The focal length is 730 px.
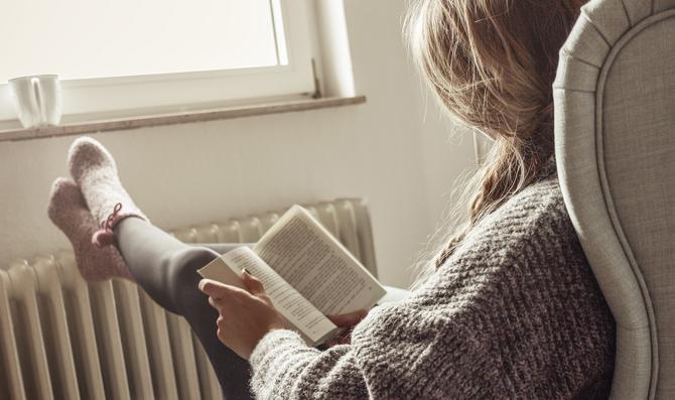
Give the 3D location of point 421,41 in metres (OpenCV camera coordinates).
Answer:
(0.09, -0.16, 0.75)

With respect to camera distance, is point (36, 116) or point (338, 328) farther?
point (36, 116)

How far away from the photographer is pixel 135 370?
4.81 feet

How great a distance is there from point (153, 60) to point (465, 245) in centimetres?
130

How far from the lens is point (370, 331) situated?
619 millimetres

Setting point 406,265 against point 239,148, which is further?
point 406,265

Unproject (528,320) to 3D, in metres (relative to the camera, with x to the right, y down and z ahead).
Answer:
(0.15, 0.10, 0.58)

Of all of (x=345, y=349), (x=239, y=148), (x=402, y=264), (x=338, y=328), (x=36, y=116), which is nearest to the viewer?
(x=345, y=349)

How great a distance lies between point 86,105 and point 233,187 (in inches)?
14.9

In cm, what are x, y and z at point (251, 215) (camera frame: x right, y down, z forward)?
(-20, 4, 171)

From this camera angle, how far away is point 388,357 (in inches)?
23.4

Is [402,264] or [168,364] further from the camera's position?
[402,264]

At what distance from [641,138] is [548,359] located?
0.19m

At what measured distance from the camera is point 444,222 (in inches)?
84.3

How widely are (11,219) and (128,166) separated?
0.27 metres

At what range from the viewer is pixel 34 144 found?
1.45 metres

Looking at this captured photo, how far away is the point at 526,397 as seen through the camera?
581 millimetres

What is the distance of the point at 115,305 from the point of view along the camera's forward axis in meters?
1.45

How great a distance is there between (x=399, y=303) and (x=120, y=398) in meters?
0.98

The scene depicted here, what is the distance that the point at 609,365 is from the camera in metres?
0.62

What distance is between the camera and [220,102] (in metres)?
1.80

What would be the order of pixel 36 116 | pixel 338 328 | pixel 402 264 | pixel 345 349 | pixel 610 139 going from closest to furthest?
pixel 610 139 → pixel 345 349 → pixel 338 328 → pixel 36 116 → pixel 402 264

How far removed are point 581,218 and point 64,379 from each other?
112cm
